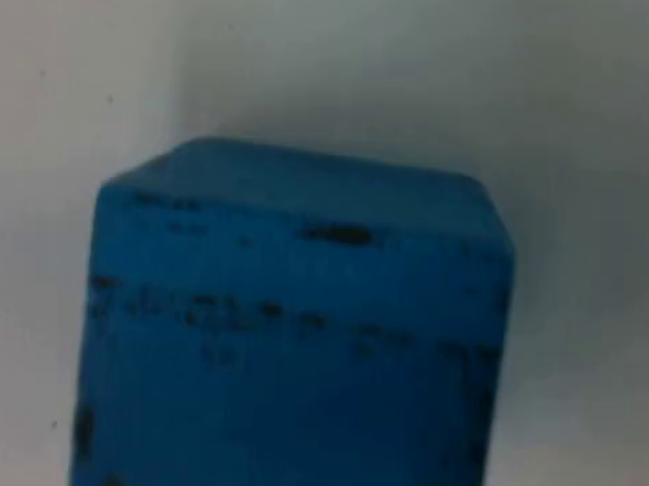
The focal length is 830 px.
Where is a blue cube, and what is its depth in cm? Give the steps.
Position in the image: (294, 323)
Edge pixels: (88, 309), (501, 351)
Size in pixels = sqrt((501 - 88)**2 + (351 - 309)**2) = 415 px
Physical size ~ 5.0 cm
Depth = focal length * physical size / size in pixels = 830 * 5.0 / 415 = 10.0 cm
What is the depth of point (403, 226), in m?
0.100
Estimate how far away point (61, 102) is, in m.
0.149
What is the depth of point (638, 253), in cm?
15.0
